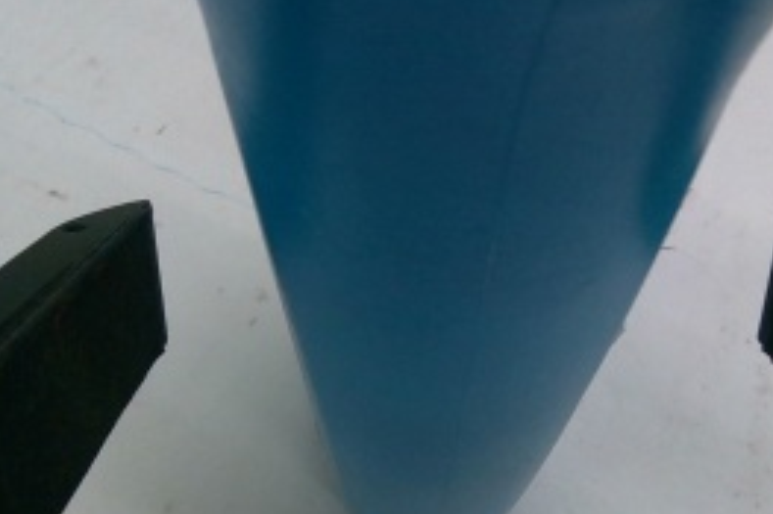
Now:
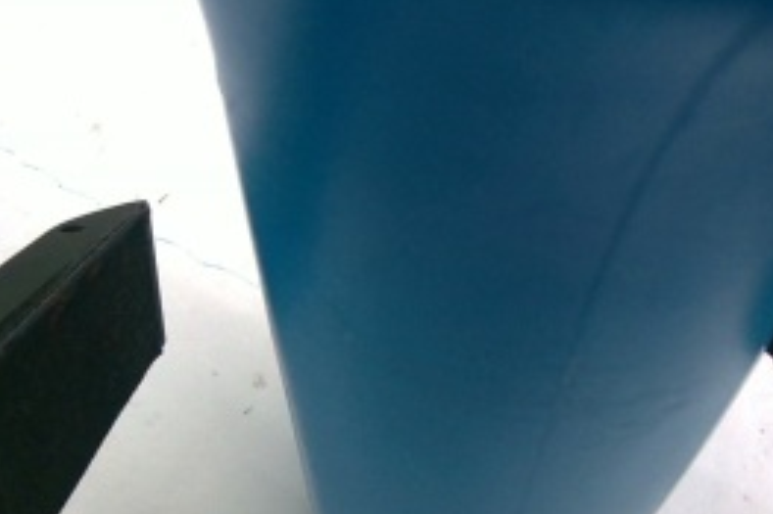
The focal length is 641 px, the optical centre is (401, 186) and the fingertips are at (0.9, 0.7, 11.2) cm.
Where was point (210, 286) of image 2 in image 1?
[211, 211]
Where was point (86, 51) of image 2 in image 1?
out of view
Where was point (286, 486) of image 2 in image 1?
[290, 388]
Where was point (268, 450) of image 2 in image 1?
[273, 356]
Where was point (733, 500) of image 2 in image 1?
[692, 389]
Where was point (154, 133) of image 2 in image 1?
[149, 65]
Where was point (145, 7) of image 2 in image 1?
out of view
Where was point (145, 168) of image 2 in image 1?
[143, 99]
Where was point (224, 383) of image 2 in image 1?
[229, 298]
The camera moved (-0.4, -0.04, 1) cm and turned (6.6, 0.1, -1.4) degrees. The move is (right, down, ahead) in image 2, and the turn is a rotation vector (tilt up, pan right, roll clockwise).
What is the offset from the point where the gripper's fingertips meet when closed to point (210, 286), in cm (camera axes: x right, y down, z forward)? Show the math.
In image 1: (211, 211)
Lens distortion: small
With the camera's turn undone = (211, 211) rotated by (-6.6, -0.1, 1.4) degrees = (206, 281)
Disparity in y = 281 − 286 = -5 px, too small to triangulate
Estimated depth ≈ 19.0 cm
Right of the camera = (x − centre x) × depth ÷ focal length = (210 − 401) × 19.0 ÷ 641 = -5.7 cm
Down from the camera = (y − centre y) × depth ÷ focal length = (286 − 186) × 19.0 ÷ 641 = 3.0 cm
From the fingertips = (right, down, depth) − fingertips = (-5.7, 3.0, 19.0) − (0.9, 0.7, 11.2) = (-6.6, 2.3, 7.8) cm
Between the fingers? no
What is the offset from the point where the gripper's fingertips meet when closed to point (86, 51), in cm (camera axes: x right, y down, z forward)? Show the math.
In image 1: out of view, so can't triangulate
Estimated depth ≈ 26.9 cm
Right of the camera = (x − centre x) × depth ÷ focal length = (86 − 401) × 26.9 ÷ 641 = -13.2 cm
Down from the camera = (y − centre y) × depth ÷ focal length = (51 − 186) × 26.9 ÷ 641 = -5.7 cm
From the fingertips = (right, down, depth) − fingertips = (-13.2, -5.7, 26.9) − (0.9, 0.7, 11.2) = (-14.1, -6.4, 15.7) cm
Between the fingers? no
